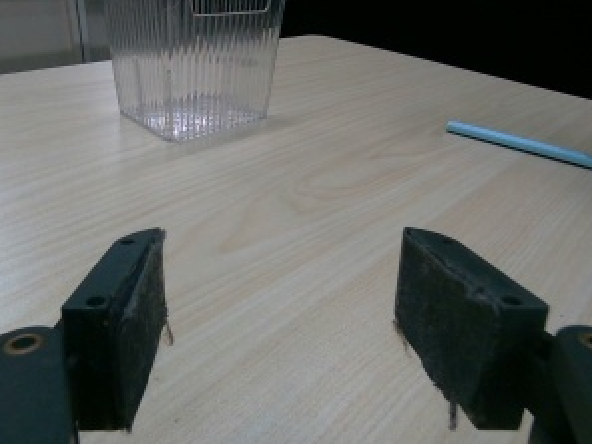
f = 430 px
Please tell me whether pixel column 282, row 397 or the container at column 194, row 56 is farther from the camera.
Answer:
the container at column 194, row 56
What is the direct line distance between pixel column 136, row 433 and the container at column 194, row 56? I need it in meters.
Answer:
0.230 meters
In this picture, how far from the camera is the toothbrush at column 543, row 146? I need it in meters.
Answer:
0.361 meters
Between pixel column 515, row 220 and pixel column 331, row 293, which is at greater depth?
Answer:
pixel column 515, row 220
Tell me: pixel column 367, row 273 or pixel column 455, row 178, which is nearer the camera?
Answer:
pixel column 367, row 273
What distance is pixel column 274, row 405 from the camera at? I need it in meters.
Answer:
0.133 meters
Estimate how far from the lens pixel column 136, row 433 is. I need it in meters.
Answer:
0.118 meters
Pixel column 331, row 293 from the toothbrush at column 543, row 146, distance? I need it in meters.
Answer:
0.266 meters
